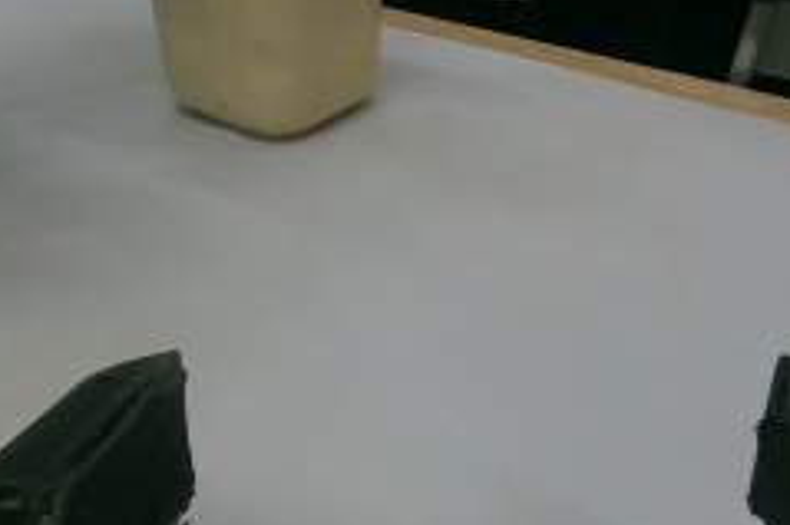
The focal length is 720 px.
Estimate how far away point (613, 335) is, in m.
0.229
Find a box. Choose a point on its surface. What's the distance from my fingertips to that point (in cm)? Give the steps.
Where the fingertips would meet: at (455, 397), depth ≈ 11.2 cm
Box: at (269, 44), depth ≈ 29.3 cm
Ahead = object depth - fingertip depth = 29.3 - 11.2 = 18.1 cm
Right of the fingertips ≈ -6.2 cm
Down from the fingertips ≈ -13.4 cm
Straight-line distance = sqrt(ahead^2 + right^2 + down^2) = sqrt(18.1^2 + (-6.2)^2 + (-13.4)^2) = 23.4 cm
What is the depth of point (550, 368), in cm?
21.5
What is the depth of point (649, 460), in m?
0.190
